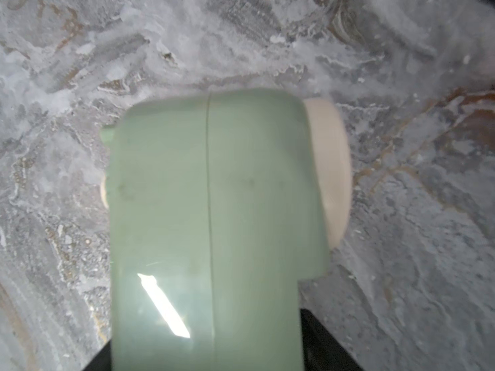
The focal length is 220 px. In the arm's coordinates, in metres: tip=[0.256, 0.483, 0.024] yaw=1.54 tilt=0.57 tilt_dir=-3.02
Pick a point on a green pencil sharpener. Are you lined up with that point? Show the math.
Green pencil sharpener: at (210, 208)
Going straight down, the gripper lands at: (226, 313)
Error right in the picture ≈ 0.001 m
Error up in the picture ≈ 0.044 m
Picture right, in the arm's axes = (cos(yaw), sin(yaw)) = (cos(1.54), sin(1.54)) = (0.031, 1.000)
Picture up, in the arm's axes = (-sin(yaw), cos(yaw)) = (-1.000, 0.031)
Move = error right × picture right + error up × picture up = 0.001 × (0.031, 1.000) + 0.044 × (-1.000, 0.031) = (-0.044, 0.002) m
Goal = tip + move = (0.256, 0.483) + (-0.044, 0.002) = (0.212, 0.485) m
Distance to move = √((-0.044)² + 0.002²) = 0.044 m
Lined up (within 0.02 m)? 0.044 ≥ 0.02, so no
